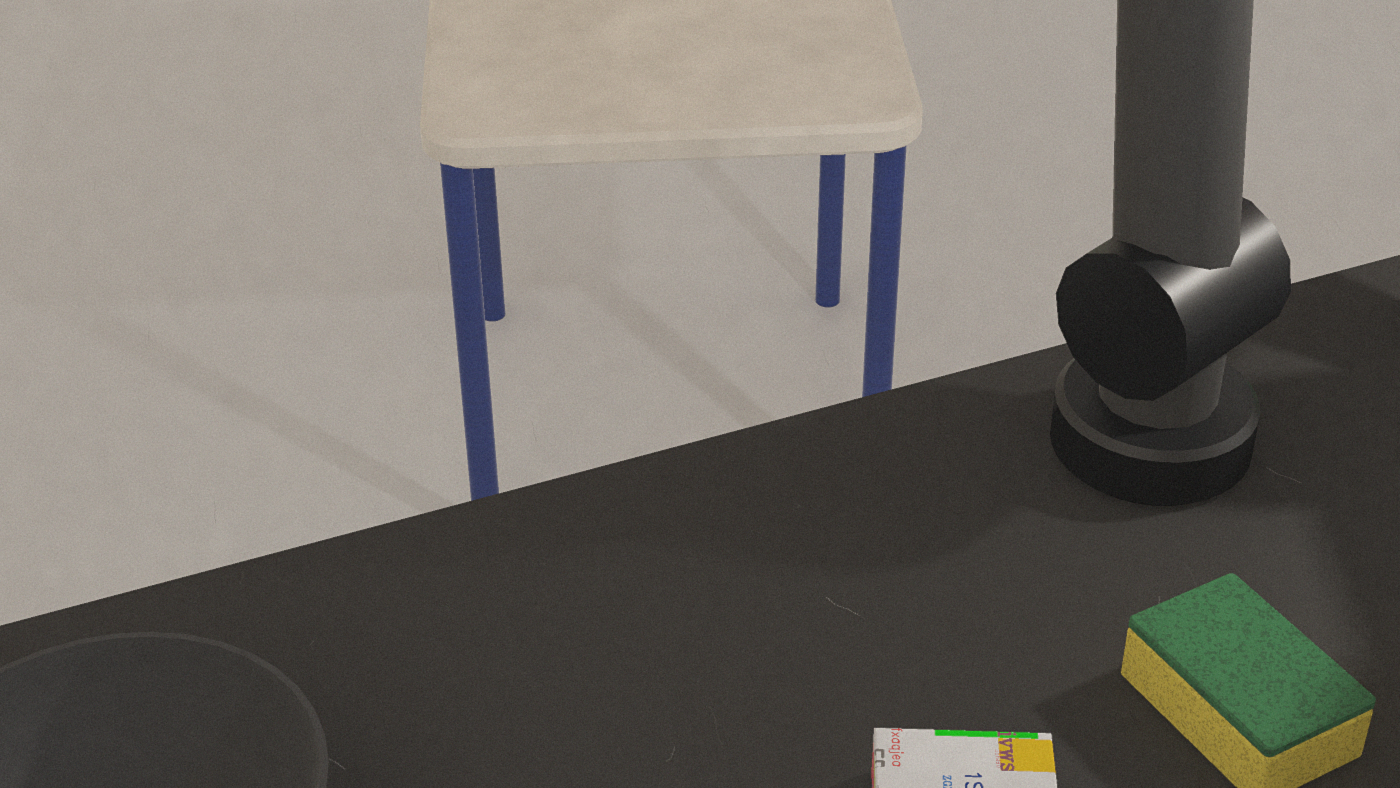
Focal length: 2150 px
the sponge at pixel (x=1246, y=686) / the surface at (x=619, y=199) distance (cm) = 177.6
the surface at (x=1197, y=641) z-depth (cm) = 93.2
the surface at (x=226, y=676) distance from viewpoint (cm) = 90.3
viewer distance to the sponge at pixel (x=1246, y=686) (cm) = 91.0
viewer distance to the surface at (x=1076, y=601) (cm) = 100.6
